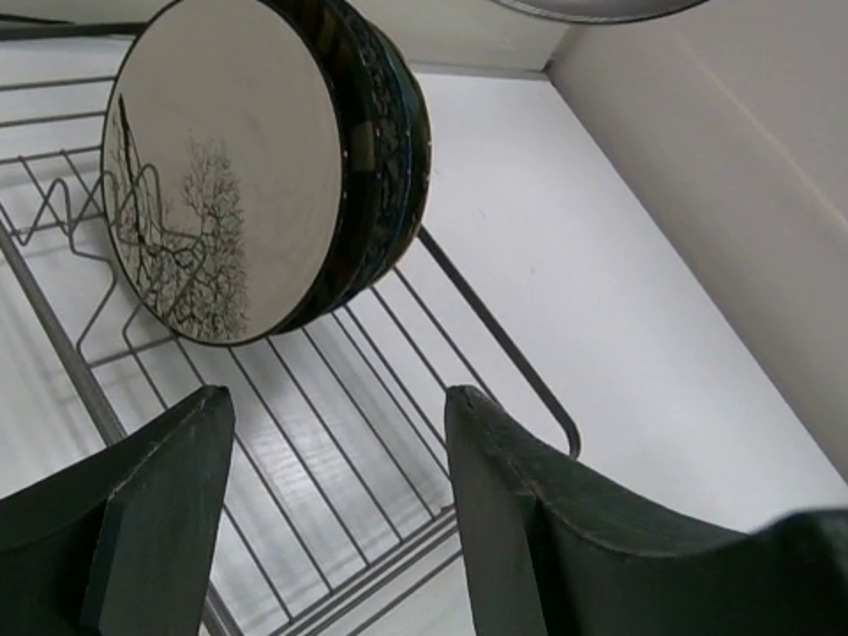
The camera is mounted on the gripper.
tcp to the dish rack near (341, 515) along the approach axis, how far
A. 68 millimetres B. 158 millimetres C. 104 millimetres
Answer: C.
